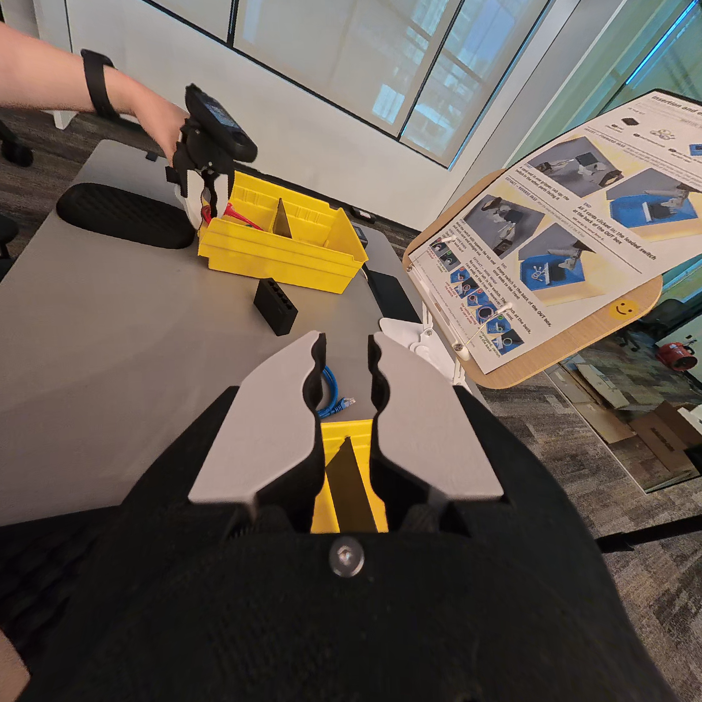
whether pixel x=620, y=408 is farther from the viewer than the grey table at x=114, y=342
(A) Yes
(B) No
A
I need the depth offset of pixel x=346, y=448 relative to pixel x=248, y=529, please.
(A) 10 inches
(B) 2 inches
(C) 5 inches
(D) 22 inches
A
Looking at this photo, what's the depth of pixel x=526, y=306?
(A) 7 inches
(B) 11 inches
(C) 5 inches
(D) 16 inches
D
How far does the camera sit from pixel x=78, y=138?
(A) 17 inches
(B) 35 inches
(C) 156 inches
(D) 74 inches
D
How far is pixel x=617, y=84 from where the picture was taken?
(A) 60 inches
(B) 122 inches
B
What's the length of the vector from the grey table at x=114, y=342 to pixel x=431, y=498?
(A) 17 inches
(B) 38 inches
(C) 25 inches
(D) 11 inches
A
